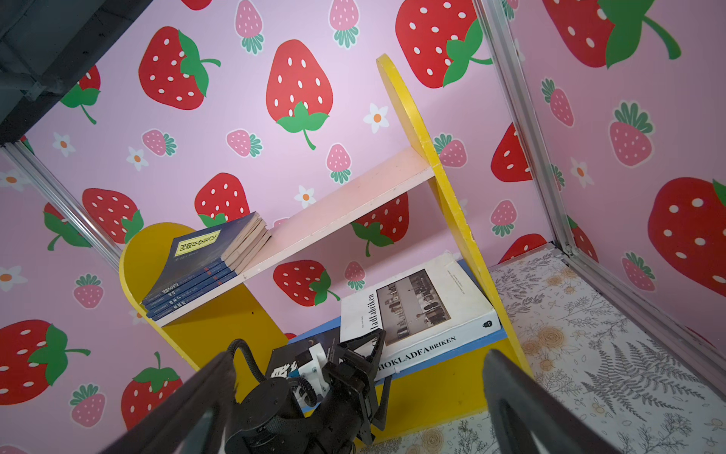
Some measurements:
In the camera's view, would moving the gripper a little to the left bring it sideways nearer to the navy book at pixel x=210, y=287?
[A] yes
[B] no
A

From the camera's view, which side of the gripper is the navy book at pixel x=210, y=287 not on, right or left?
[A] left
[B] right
B

